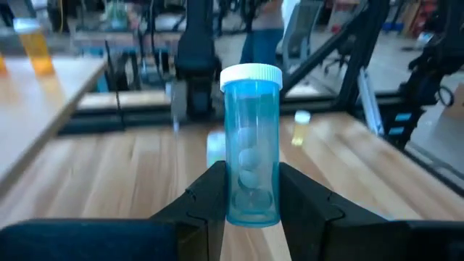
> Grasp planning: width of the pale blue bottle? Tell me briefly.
Close to 21 mm.
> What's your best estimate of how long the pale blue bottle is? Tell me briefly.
It's about 63 mm long.
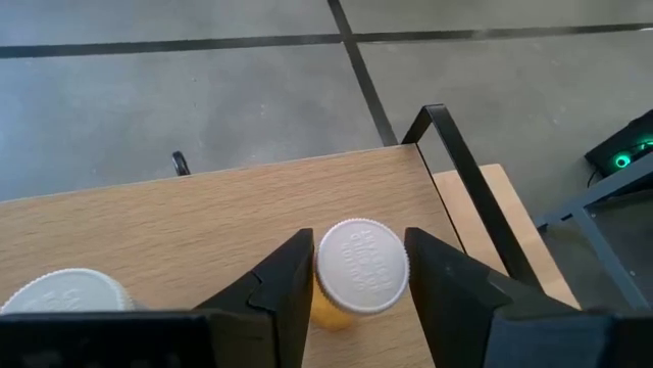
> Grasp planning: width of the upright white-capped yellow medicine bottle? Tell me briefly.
Close to 25 mm.
